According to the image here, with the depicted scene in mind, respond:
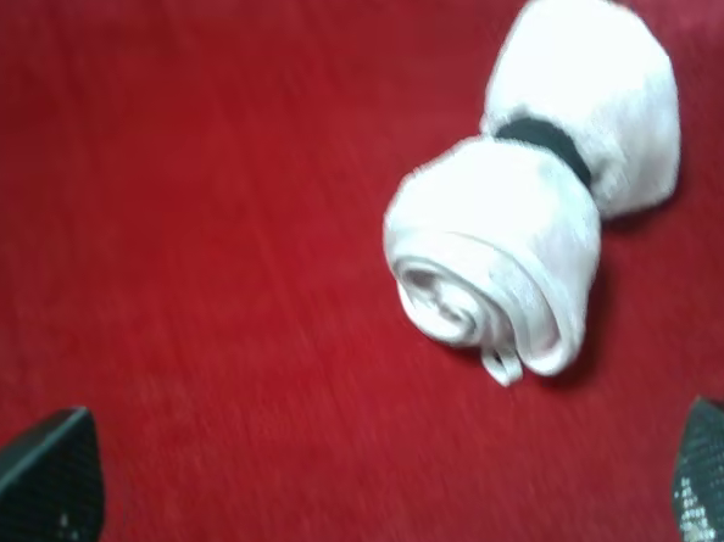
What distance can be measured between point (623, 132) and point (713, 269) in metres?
0.102

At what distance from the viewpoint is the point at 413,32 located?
460 millimetres

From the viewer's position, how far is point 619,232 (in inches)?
16.13

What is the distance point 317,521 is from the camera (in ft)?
1.132

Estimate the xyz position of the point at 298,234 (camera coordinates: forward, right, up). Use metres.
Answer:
(0.403, -0.035, 0.020)

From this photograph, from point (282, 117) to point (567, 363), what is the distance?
0.698 feet

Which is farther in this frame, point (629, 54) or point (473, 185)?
point (629, 54)

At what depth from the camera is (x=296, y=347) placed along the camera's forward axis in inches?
14.89

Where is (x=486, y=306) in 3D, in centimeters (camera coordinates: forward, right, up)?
(32.6, 5.5, -1.6)

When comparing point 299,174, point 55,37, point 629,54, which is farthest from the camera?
point 55,37

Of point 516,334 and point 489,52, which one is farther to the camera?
point 489,52

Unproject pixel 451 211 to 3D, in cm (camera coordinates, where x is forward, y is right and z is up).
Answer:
(32.1, 3.9, 2.6)

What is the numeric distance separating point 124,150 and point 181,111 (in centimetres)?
4.0

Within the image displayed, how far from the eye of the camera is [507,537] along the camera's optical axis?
0.344 metres

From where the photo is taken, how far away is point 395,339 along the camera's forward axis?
1.251 feet

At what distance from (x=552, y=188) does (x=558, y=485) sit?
0.140 meters

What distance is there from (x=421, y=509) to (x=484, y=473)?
1.38 inches

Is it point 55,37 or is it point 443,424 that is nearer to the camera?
point 443,424

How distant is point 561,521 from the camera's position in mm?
347

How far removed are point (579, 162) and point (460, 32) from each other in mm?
151

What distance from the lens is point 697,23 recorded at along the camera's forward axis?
0.468 meters

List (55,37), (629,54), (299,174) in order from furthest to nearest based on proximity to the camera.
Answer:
(55,37) → (299,174) → (629,54)

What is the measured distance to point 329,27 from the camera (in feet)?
1.507
